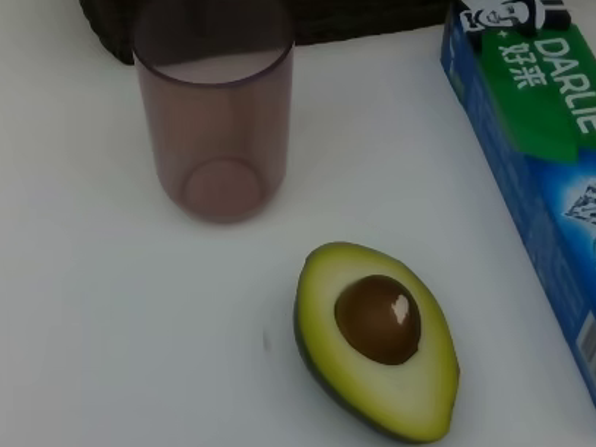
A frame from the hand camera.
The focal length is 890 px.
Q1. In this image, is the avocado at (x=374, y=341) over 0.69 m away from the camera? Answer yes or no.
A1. No.

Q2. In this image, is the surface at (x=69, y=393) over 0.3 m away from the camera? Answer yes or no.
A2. Yes.

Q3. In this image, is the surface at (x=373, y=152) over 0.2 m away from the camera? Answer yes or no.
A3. Yes.

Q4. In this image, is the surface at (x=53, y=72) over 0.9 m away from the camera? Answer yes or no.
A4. No.

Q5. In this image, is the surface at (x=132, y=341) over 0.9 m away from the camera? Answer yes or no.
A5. No.

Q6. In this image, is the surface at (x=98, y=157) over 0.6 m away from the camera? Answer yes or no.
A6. No.

